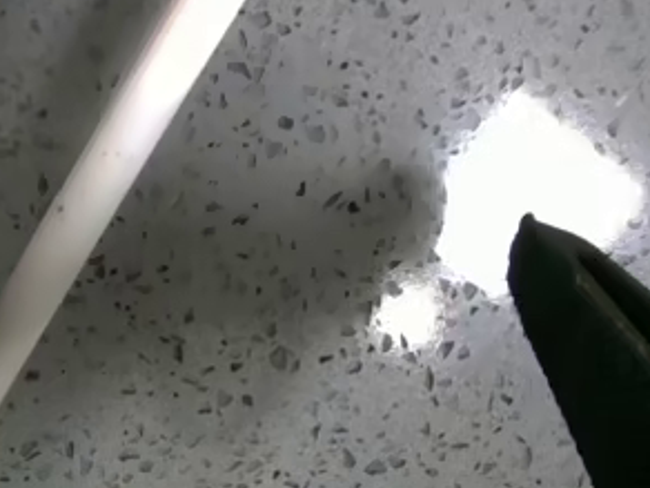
What margin of depth does the spot at pixel (270, 388) have over the spot at pixel (619, 279) (millimetres)? No need to be exact. Spell it out. Answer: fifty-five millimetres
Depth reading at the spot at pixel (50, 3) (millimetres)? No need to be exact. Spell it out. Answer: one hundred forty millimetres
What is the distance between the camera and the spot at pixel (241, 391) (millimetres)? No need to be exact. Spell it out. Answer: one hundred sixty-four millimetres
